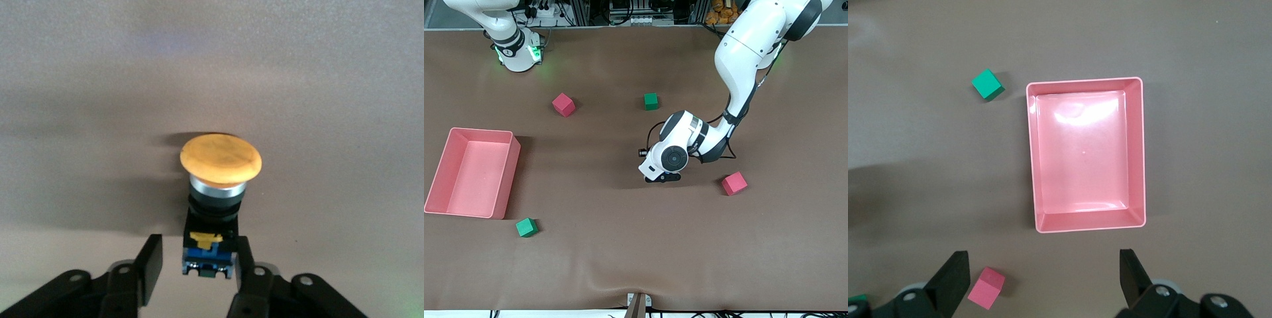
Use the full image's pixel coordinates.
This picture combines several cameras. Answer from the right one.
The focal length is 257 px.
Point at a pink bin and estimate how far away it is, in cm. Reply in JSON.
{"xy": [1086, 155], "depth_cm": 64.0}
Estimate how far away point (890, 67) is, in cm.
61.2
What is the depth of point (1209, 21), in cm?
60.3
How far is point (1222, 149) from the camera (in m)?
0.639
